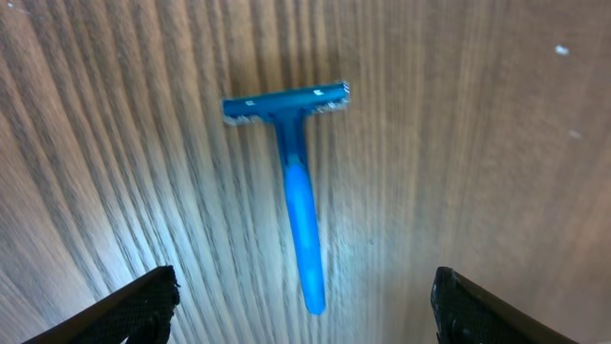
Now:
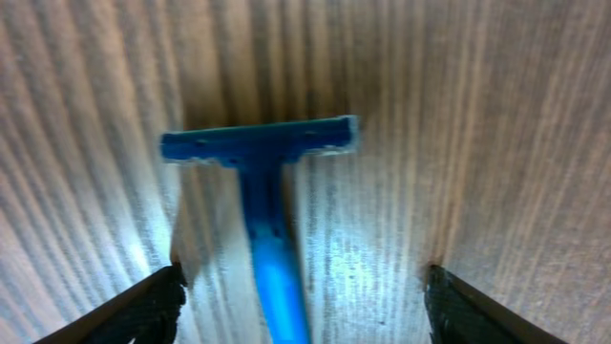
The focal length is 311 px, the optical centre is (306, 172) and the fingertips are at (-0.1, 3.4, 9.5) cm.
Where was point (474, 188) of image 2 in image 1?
[426, 129]
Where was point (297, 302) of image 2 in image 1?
[313, 215]
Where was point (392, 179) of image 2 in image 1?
[371, 126]
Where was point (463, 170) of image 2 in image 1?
[417, 117]
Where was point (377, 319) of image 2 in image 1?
[367, 238]
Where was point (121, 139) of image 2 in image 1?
[186, 109]
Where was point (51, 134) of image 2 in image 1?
[134, 109]
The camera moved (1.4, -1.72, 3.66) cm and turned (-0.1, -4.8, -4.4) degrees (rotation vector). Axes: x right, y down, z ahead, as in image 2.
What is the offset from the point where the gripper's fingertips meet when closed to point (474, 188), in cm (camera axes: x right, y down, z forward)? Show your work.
In image 1: (426, 129)
Lens distortion: small
With the camera's turn undone = (426, 129) rotated by (0.1, 4.8, 4.4) degrees = (460, 138)
Parallax in y = 138 - 188 = -50 px
Pixels from centre = 138 - 172 = -34 px
Depth = (focal length × move down - pixels from centre × move ahead) / parallax = (311 × (-1.72) - (-34) × 3.66) / (-50) = (-534.92 - (-124.44)) / (-50) = -410.48 / (-50) = 8.2 cm
Right of the camera = (x - centre x) × depth / focal length = (474 - 306) × 8.2 / 311 = 4.4 cm
Down from the camera = (y - centre y) × depth / focal length = (188 - 172) × 8.2 / 311 = 0.4 cm
From the fingertips = (right, down, depth) - fingertips = (4.4, 0.4, 8.2) - (-0.1, 3.4, 9.5) = (4.5, -3.0, -1.3) cm
Between the fingers? no
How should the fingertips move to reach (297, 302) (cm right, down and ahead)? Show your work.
In image 1: (313, 215)
Lens distortion: small
With the camera's turn undone = (313, 215) rotated by (0.1, 4.8, 4.4) degrees = (336, 216)
Parallax in y = 216 - 302 = -86 px
Pixels from centre = 216 - 172 = 44 px
Depth = (focal length × move down - pixels from centre × move ahead) / parallax = (311 × (-1.72) - 44 × 3.66) / (-86) = (-534.92 - 161.04) / (-86) = -695.96 / (-86) = 8.1 cm
Right of the camera = (x - centre x) × depth / focal length = (297 - 306) × 8.1 / 311 = -0.2 cm
Down from the camera = (y - centre y) × depth / focal length = (302 - 172) × 8.1 / 311 = 3.4 cm
From the fingertips = (right, down, depth) - fingertips = (-0.2, 3.4, 8.1) - (-0.1, 3.4, 9.5) = (-0.1, 0.0, -1.4) cm
Between the fingers? yes
